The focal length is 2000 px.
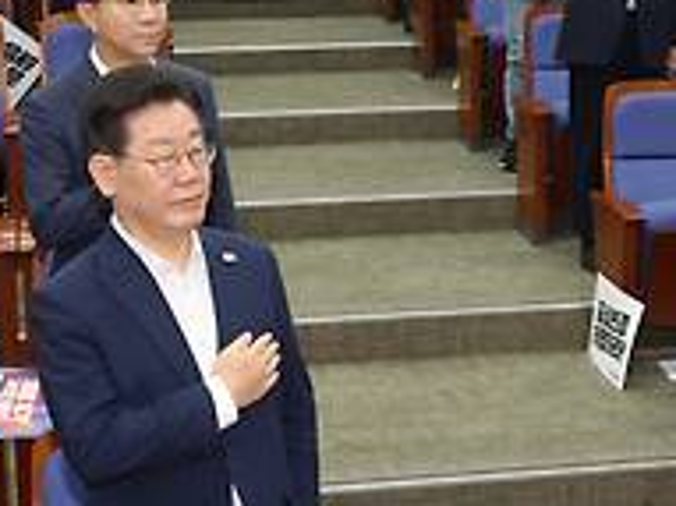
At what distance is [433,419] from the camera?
4.91 metres

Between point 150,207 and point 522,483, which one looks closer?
point 150,207

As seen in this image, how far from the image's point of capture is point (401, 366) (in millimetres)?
5317

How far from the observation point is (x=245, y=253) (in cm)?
265

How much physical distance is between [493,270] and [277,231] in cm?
70

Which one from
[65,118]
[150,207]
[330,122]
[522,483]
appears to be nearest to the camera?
[150,207]

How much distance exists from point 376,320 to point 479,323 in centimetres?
28

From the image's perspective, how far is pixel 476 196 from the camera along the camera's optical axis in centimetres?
616

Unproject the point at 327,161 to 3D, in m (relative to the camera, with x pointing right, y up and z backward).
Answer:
(-0.03, 0.30, -6.59)

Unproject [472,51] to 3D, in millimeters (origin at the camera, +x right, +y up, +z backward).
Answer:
(445, 667, -6583)

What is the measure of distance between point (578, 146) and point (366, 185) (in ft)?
2.68

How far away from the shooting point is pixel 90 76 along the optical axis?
3.62 m

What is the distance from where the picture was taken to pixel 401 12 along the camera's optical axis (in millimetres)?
8020

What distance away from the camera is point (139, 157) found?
2.51 meters

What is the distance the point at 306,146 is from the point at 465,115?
552 mm

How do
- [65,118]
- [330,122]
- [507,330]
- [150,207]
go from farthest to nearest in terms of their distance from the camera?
[330,122] → [507,330] → [65,118] → [150,207]

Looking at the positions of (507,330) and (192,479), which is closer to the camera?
(192,479)

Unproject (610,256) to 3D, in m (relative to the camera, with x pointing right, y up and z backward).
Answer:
(0.73, -0.01, -5.29)

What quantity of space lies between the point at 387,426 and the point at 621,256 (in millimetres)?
807

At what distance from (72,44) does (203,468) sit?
10.8 ft

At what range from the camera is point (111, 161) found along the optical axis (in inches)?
100

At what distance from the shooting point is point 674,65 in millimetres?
5793

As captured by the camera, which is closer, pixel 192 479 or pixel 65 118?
pixel 192 479
